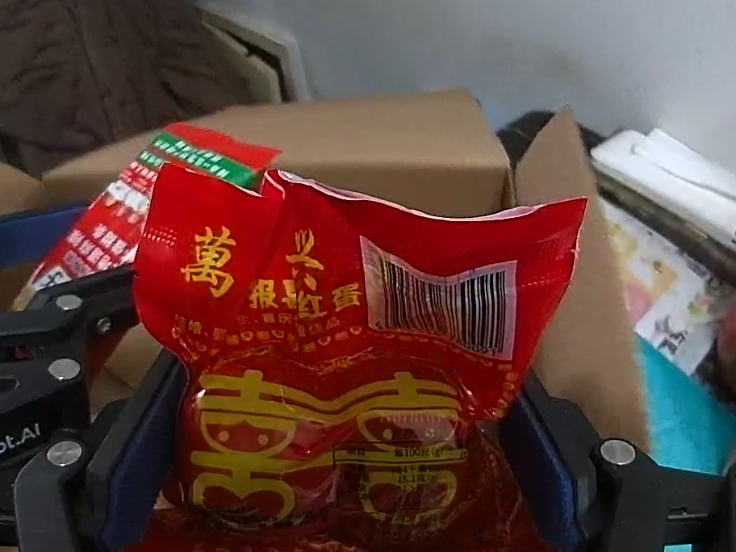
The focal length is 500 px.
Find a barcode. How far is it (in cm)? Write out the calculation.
Position in the image: (466, 308)
Opposite edges: (365, 288), (514, 311)
Span in the image = sqrt((514 - 365)^2 + (311 - 288)^2) = 151 px
True span: about 2.7 cm
Distance from the camera = focal length * true span / span in the image = 500 * 2.7 / 151 = 8.9 cm
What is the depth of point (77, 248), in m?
0.159
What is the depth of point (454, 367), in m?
0.088
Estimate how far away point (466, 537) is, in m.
0.081
